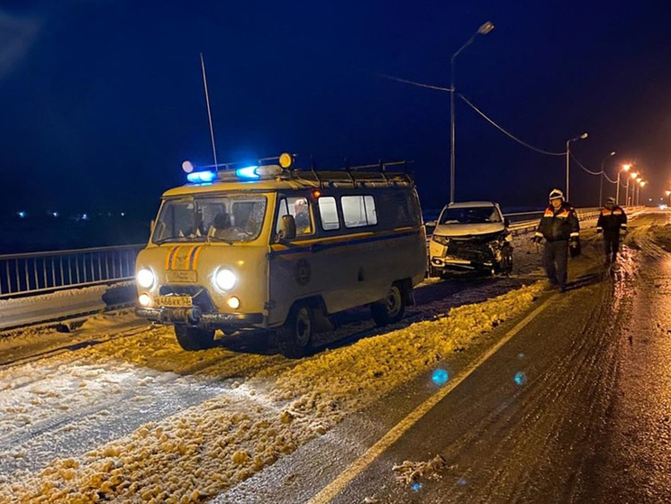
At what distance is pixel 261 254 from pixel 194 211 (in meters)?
1.44

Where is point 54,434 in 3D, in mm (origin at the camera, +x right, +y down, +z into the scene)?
(-2401, 1555, 5197)

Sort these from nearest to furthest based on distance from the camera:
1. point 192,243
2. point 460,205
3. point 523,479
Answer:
point 523,479 → point 192,243 → point 460,205

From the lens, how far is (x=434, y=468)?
4.27 metres

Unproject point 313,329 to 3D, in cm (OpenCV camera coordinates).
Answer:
(-28, 100, 789)

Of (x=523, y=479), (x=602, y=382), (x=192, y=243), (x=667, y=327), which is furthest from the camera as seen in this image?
(x=667, y=327)

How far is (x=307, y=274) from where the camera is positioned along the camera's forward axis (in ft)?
24.6

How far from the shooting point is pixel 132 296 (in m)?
11.2

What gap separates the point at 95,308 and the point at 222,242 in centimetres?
453

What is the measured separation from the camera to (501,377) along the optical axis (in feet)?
21.0

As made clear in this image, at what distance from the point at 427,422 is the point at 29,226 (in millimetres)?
51758

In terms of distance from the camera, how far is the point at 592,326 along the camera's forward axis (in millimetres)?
8768

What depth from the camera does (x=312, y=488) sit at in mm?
4058

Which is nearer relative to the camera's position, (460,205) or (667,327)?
(667,327)

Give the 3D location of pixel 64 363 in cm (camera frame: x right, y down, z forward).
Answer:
(-334, 138, 749)

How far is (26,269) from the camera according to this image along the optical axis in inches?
390

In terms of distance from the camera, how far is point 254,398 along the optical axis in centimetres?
593

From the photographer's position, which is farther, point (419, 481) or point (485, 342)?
point (485, 342)

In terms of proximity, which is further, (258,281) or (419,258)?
(419,258)

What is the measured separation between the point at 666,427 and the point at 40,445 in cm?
513

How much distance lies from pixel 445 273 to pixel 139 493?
39.1 feet

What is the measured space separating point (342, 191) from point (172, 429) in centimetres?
432

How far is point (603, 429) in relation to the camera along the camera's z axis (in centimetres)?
495
